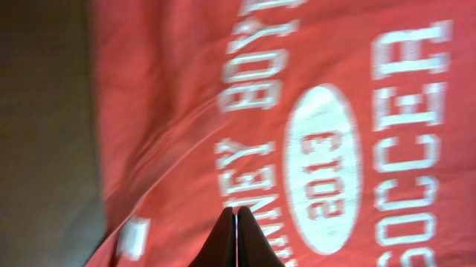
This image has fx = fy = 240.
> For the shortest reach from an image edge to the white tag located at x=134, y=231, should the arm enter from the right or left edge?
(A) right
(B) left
B
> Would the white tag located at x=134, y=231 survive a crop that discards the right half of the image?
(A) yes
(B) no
A
